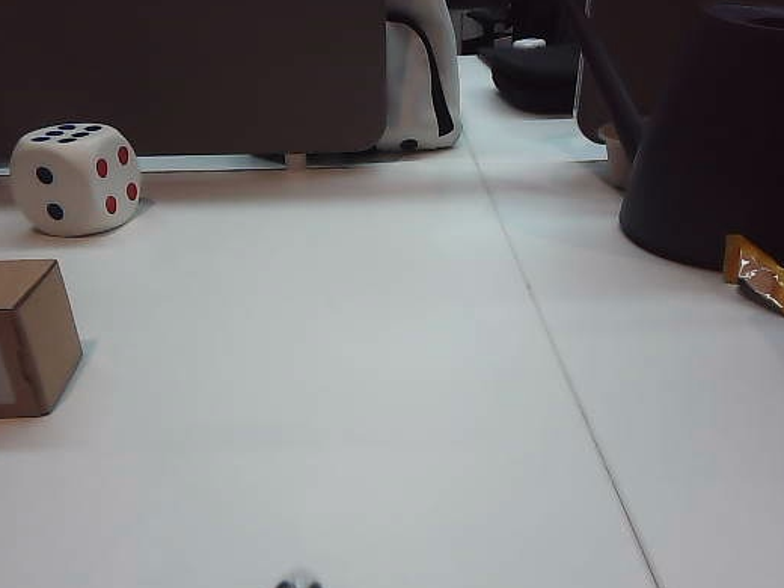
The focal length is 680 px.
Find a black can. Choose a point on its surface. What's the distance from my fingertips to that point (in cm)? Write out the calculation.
Where the fingertips would meet: at (298, 584), depth ~ 9.6 cm
Black can: at (731, 124), depth ~ 47.6 cm
Ahead = object depth - fingertip depth = 47.6 - 9.6 = 38.0 cm
Right of the fingertips ~ 26.4 cm
Down from the fingertips ~ -17.0 cm
Total distance = sqrt(ahead**2 + right**2 + down**2) = sqrt(38.0**2 + 26.4**2 + (-17.0)**2) = 49.3 cm
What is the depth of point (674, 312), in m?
0.459
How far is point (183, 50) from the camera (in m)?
0.690
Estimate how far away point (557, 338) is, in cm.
43.4
